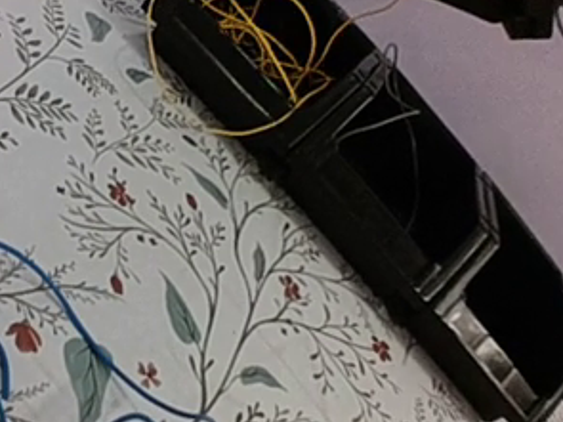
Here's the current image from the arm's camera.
Q1. From where this photo was taken, how far away is the point at (560, 342) in m? Use a full sentence.
A1. From the viewpoint of this photo, the point at (560, 342) is 0.432 m away.

Q2. how far away is the point at (544, 151) from the camera in this shot
In m, please. Use a full sentence.
A2. From the viewpoint of this photo, the point at (544, 151) is 0.619 m away.

Q3. The point at (470, 354) — depth in m? Use a full sentence.
A3. The z-distance from the camera to the point at (470, 354) is 0.384 m.

